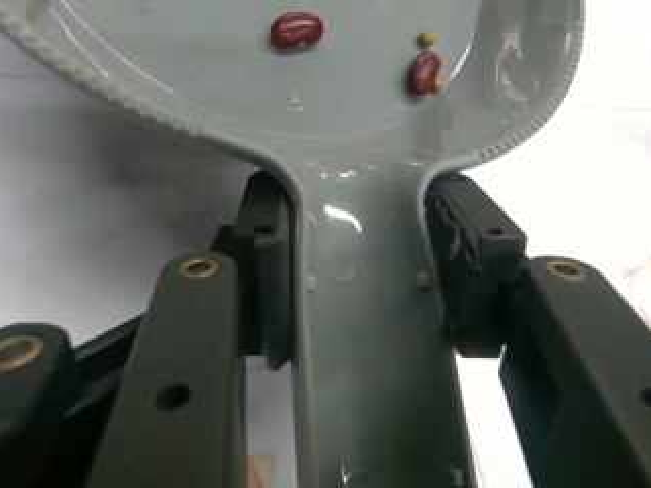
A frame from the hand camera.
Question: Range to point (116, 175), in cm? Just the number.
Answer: 12.6

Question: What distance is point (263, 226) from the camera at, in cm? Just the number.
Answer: 7.8

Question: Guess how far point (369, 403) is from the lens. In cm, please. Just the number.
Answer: 7.8

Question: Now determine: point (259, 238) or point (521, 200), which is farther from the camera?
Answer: point (521, 200)

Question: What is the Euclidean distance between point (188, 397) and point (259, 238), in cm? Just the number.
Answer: 2.9

